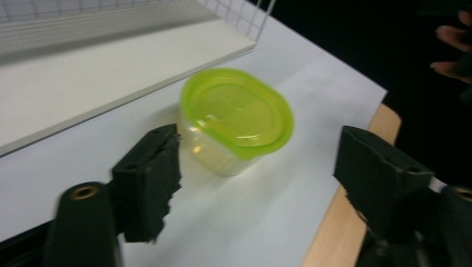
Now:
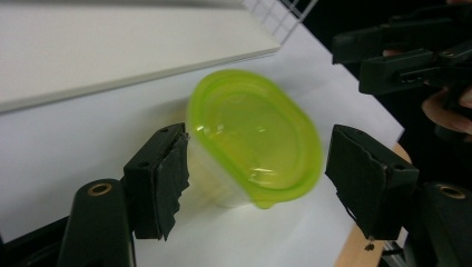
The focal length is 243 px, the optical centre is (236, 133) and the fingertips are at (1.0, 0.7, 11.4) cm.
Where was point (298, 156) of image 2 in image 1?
[275, 121]
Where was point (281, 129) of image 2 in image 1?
[257, 105]
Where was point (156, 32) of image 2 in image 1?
[145, 55]
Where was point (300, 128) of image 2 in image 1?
[272, 102]
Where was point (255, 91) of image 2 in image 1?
[231, 82]
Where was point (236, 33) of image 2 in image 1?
[214, 41]
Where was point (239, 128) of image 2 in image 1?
[224, 111]
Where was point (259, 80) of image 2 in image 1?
[233, 72]
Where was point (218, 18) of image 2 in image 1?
[196, 31]
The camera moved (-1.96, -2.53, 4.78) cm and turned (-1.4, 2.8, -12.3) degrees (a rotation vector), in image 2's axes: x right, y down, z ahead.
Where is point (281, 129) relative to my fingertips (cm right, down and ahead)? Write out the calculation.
In image 1: (257, 105)
Lens distortion: small
Without the rotation = (257, 105) rotated by (1.4, -2.8, 12.3) degrees = (251, 103)
Shift in x = 251 − 281 = -30 px
Pixels from centre = 251 − 236 = 15 px
Depth = (focal length × move right − pixels from centre × move ahead) ÷ shift = (243 × (-1.96) − 15 × 4.78) ÷ (-30) = (-476.28 − 71.7) ÷ (-30) = -547.98 ÷ (-30) = 18.3 cm
Right of the camera = (x − centre x) × depth ÷ focal length = (281 − 236) × 18.3 ÷ 243 = 3.4 cm
Down from the camera = (y − centre y) × depth ÷ focal length = (129 − 133) × 18.3 ÷ 243 = -0.3 cm
From the fingertips = (right, down, depth) − fingertips = (3.4, -0.3, 18.3) − (1.0, 0.7, 11.4) = (2.4, -1.0, 6.9) cm
Would the fingertips close on that exact spot? no
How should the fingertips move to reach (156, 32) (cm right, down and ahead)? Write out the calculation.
In image 1: (145, 55)
Lens distortion: small
Without the rotation = (145, 55) rotated by (1.4, -2.8, 12.3) degrees = (150, 28)
Shift in x = 150 − 156 = -6 px, too small to triangulate
Depth by eye ≈ 24.5 cm
Right of the camera = (x − centre x) × depth ÷ focal length = (156 − 236) × 24.5 ÷ 243 = -8.1 cm
Down from the camera = (y − centre y) × depth ÷ focal length = (32 − 133) × 24.5 ÷ 243 = -10.2 cm
From the fingertips = (right, down, depth) − fingertips = (-8.1, -10.2, 24.5) − (1.0, 0.7, 11.4) = (-9.1, -10.9, 13.1) cm
Would the fingertips close on that exact spot? no
